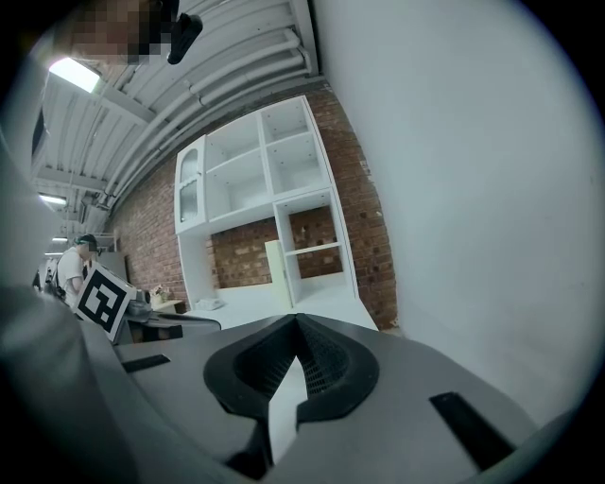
1. what is the distance from camera to pixel column 222, row 268 minus the distance to pixel column 201, row 154
I need it in millimetres.
314 mm
2. Report the depth value at pixel column 240, row 290. I need it in millimetres.
909 mm
3. Less than 1000 mm between the lens and pixel column 323, row 311? Yes or no?
yes
4. Which is nearest the camera out of pixel column 246, row 285 and pixel column 340, row 302?
pixel column 340, row 302
5. How far away from the viewer does pixel column 183, row 173 sit? I need it in millimetres.
761 mm
